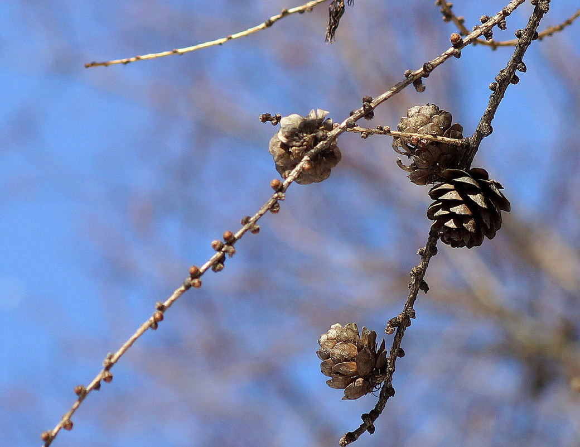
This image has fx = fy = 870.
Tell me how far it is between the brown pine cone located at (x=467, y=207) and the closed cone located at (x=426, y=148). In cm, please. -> 2.1 cm
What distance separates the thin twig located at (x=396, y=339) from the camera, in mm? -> 236 mm
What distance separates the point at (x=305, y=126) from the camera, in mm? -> 249 mm
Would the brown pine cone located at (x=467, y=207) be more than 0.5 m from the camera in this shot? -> No
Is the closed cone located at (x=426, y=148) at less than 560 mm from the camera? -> Yes
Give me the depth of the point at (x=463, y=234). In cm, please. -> 24.6 cm
